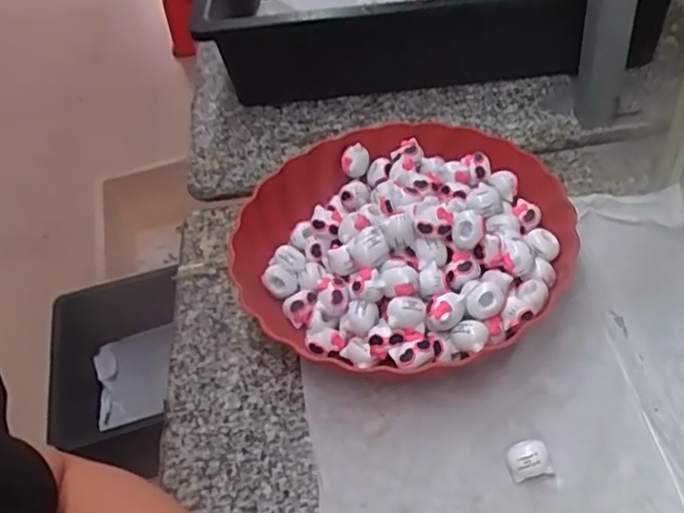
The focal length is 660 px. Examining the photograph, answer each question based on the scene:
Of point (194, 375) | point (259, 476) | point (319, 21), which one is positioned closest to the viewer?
point (259, 476)

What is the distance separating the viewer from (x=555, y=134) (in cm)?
59.7

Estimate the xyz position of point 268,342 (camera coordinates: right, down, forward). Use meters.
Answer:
(-0.053, 0.064, 0.485)

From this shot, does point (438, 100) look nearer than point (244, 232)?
No

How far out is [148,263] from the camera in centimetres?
178.3

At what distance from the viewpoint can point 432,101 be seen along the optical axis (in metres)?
0.658

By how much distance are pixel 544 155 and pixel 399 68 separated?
16.5 cm

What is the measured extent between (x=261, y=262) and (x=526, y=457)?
250 millimetres

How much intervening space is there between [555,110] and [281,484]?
0.424 metres

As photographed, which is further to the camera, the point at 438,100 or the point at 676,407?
the point at 438,100

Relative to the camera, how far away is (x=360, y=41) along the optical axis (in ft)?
2.049

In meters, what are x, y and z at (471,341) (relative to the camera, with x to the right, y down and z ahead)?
(0.081, 0.054, 0.402)

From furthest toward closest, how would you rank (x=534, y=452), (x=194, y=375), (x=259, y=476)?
1. (x=194, y=375)
2. (x=259, y=476)
3. (x=534, y=452)

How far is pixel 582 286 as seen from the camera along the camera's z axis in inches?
18.56

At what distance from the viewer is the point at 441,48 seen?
63.6 cm

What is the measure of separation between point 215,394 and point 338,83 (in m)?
0.346

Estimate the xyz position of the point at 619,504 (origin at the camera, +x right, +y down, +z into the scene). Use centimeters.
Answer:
(16.2, 14.6, 35.7)

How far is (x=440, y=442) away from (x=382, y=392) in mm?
57

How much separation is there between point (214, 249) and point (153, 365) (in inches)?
36.94

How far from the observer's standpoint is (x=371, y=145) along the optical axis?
0.571 m

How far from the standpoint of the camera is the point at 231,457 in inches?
16.77

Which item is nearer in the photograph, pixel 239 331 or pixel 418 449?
pixel 418 449

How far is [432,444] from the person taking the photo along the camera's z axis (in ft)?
1.316
